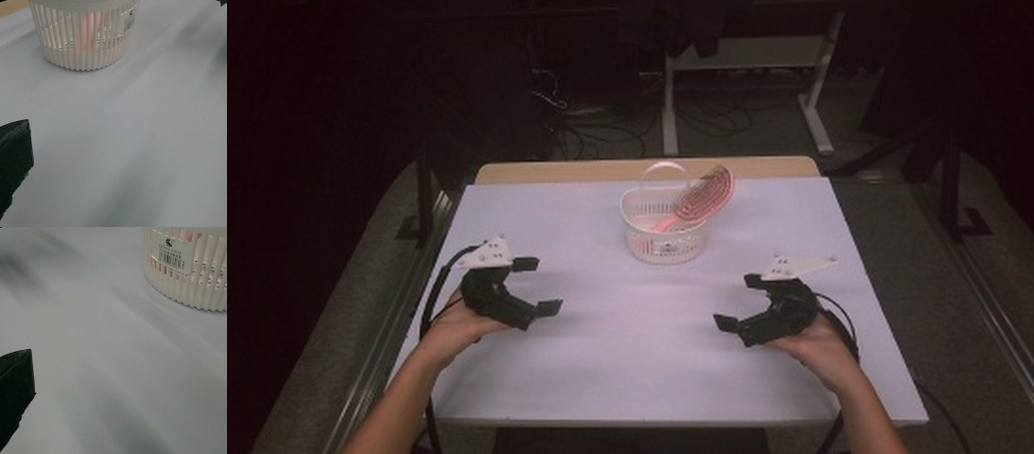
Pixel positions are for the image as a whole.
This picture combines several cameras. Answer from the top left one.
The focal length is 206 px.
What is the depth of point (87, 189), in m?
0.19
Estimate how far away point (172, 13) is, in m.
0.43
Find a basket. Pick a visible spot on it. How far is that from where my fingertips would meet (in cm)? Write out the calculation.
Where the fingertips would meet: pixel (130, 127), depth ≈ 11.4 cm
Basket: pixel (84, 31), depth ≈ 23.6 cm
Forward = object depth − fingertip depth = 23.6 − 11.4 = 12.2 cm
Right of the fingertips ≈ -4.3 cm
Down from the fingertips ≈ -10.2 cm
Straight-line distance = √(forward² + right² + down²) = √(12.2² + (-4.3)² + (-10.2)²) = 16.5 cm
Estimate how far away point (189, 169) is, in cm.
20.6
